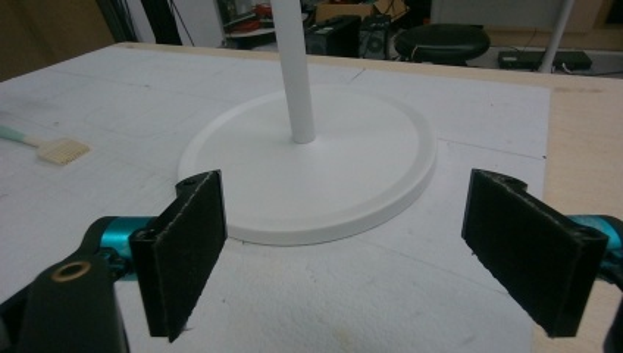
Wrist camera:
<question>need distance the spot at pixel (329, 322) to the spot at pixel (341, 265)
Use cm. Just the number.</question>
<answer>3.3</answer>
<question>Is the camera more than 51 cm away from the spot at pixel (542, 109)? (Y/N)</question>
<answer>N</answer>
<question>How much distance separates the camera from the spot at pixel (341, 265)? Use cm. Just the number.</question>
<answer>17.6</answer>
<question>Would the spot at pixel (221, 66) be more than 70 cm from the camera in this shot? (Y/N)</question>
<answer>N</answer>
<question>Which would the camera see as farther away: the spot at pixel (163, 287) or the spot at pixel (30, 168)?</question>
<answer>spot at pixel (30, 168)</answer>
